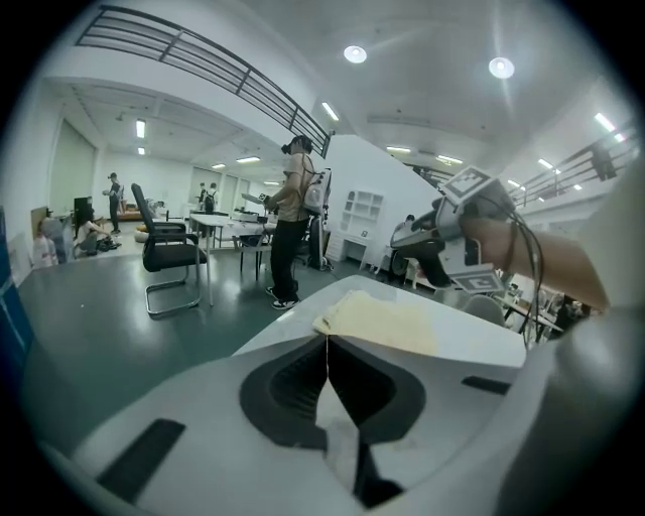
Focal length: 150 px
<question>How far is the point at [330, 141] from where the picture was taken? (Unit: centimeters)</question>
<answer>396.7 cm</answer>
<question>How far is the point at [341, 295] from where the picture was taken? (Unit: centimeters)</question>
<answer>45.0 cm</answer>
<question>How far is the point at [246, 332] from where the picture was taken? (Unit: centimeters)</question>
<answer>104.1 cm</answer>
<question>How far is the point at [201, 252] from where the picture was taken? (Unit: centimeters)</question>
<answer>112.4 cm</answer>
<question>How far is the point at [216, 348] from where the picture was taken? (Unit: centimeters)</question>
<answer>80.8 cm</answer>
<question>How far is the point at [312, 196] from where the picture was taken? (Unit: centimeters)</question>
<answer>119.4 cm</answer>
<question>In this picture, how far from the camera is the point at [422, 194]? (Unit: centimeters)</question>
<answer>310.4 cm</answer>
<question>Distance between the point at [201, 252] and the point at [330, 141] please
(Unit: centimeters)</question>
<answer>470.0 cm</answer>
